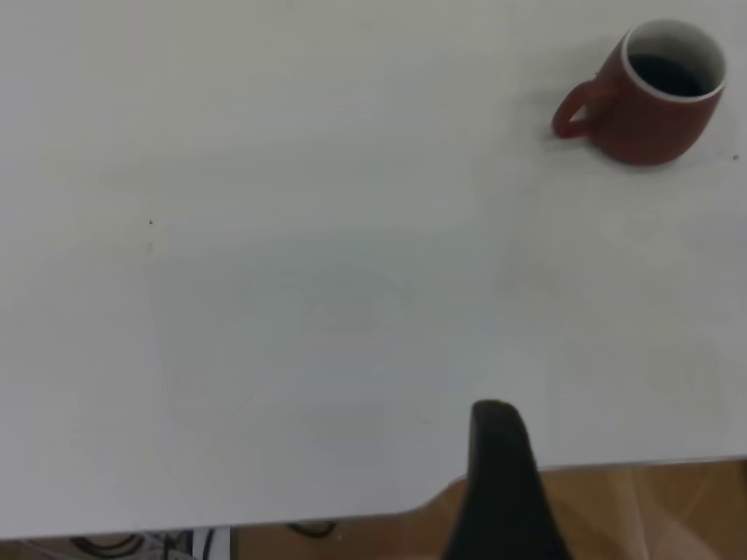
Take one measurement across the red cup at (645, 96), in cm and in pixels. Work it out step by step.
Real size ≈ 9.6 cm
Opposite edges: (607, 60), (693, 143)
Apparent size = √((693 − 607)² + (143 − 60)²) = 120 px
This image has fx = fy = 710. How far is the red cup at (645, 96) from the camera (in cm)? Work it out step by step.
Depth = focal length × real size ÷ apparent size = 710 × 9.6 ÷ 120 = 56.8 cm
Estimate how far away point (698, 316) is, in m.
0.55
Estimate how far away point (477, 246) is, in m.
0.57
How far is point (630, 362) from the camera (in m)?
0.53
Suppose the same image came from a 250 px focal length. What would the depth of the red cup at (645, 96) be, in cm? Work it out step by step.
Depth = focal length × real size ÷ apparent size = 250 × 9.6 ÷ 120 = 20.0 cm
